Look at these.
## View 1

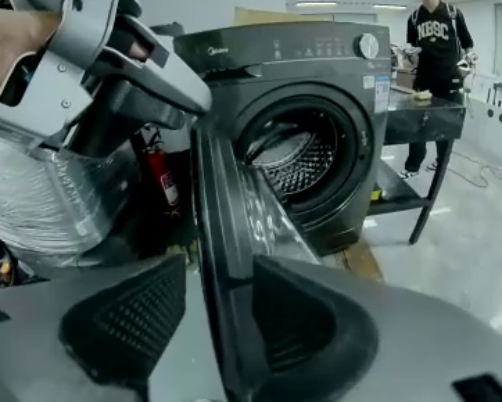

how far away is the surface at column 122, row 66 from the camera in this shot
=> 4.0 inches
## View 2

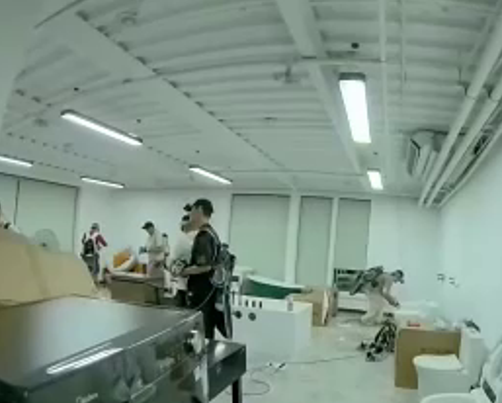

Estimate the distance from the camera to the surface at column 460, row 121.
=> 78.4 inches
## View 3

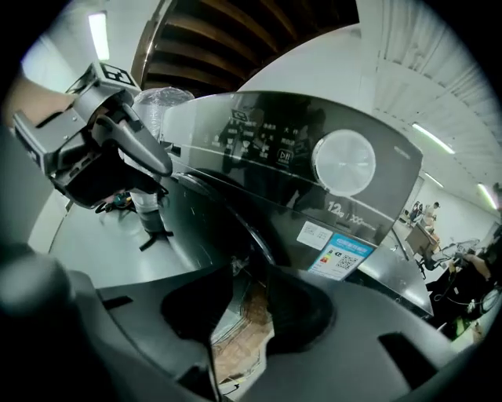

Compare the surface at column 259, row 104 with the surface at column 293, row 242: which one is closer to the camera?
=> the surface at column 259, row 104
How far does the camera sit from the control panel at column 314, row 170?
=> 4.2 inches
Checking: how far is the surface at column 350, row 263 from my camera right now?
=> 5.0 inches
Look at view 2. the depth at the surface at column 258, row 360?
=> 123.2 inches
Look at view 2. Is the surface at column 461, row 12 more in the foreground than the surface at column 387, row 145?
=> yes
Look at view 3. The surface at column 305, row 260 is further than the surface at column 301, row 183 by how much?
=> 1.3 inches
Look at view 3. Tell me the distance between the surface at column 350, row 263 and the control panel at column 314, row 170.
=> 5.5 inches
